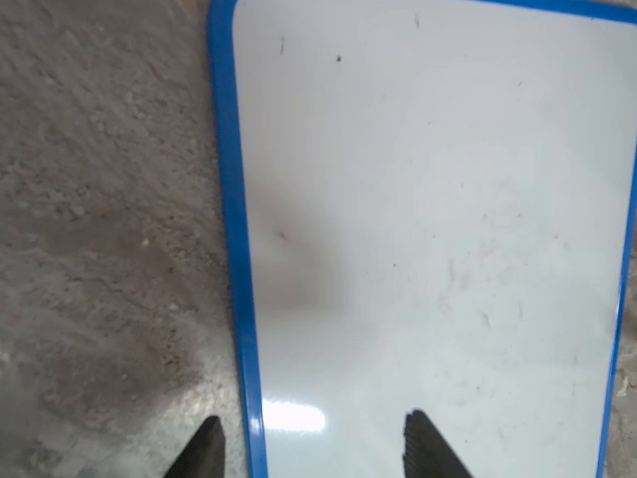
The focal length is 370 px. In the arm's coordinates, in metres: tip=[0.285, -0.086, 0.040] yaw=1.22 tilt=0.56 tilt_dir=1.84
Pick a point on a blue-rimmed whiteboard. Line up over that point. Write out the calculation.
Blue-rimmed whiteboard: pixel (431, 107)
Where the gripper would land: (277, 374)
Offset right in the image ≈ 0.058 m
Offset up in the image ≈ 0.081 m
Image right, in the arm's axes = (cos(yaw), sin(yaw)) = (cos(1.22), sin(1.22)) = (0.344, 0.939)
Image up, in the arm's axes = (-sin(yaw), cos(yaw)) = (-0.939, 0.344)
Move = offset right × image right + offset up × image up = 0.058 × (0.344, 0.939) + 0.081 × (-0.939, 0.344) = (-0.056, 0.082) m
New position = tip + move = (0.285, -0.086) + (-0.056, 0.082) = (0.229, -0.004) m
Length of the move = √((-0.056)² + 0.082²) = 0.099 m
Already lined up (within 0.02 m)? 0.099 ≥ 0.02, so no
